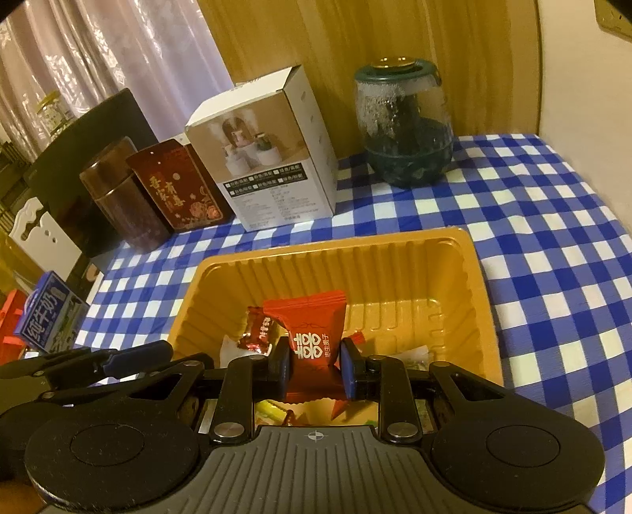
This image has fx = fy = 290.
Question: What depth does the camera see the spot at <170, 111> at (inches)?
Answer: 44.3

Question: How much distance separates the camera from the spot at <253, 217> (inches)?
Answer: 15.7

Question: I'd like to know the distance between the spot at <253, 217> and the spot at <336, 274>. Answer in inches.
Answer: 7.2

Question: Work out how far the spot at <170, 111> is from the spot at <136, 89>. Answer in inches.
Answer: 9.0

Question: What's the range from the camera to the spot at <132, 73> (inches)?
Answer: 37.2

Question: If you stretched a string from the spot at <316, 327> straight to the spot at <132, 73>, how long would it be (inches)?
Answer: 60.0

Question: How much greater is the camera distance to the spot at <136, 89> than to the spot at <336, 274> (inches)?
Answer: 29.2

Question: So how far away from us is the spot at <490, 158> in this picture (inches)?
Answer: 14.6

